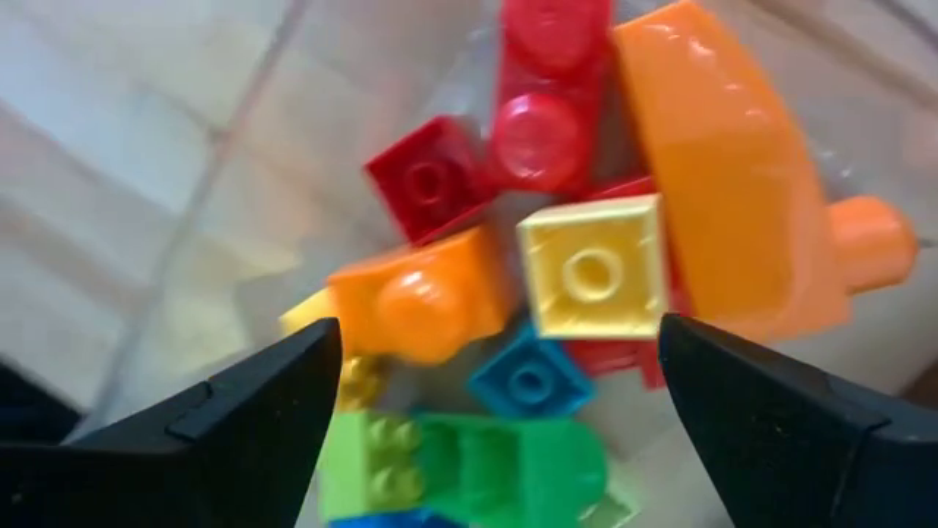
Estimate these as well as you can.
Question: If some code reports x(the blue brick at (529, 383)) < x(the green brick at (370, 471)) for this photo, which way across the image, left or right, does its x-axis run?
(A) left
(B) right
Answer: (A)

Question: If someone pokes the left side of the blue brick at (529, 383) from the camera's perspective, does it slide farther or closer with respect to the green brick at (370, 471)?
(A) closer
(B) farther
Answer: (B)

